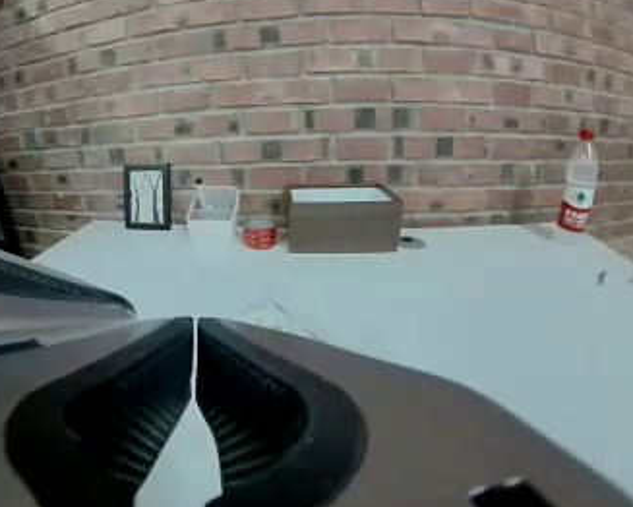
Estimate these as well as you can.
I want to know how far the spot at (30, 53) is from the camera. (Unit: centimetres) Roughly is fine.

The depth is 35cm.

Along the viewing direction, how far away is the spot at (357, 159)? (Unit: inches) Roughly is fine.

It's 24in away.

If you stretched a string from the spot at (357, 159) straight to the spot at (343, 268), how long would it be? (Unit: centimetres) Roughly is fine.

It's about 23cm.

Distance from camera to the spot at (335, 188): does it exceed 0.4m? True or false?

true

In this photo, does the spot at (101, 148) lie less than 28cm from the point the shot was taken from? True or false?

false

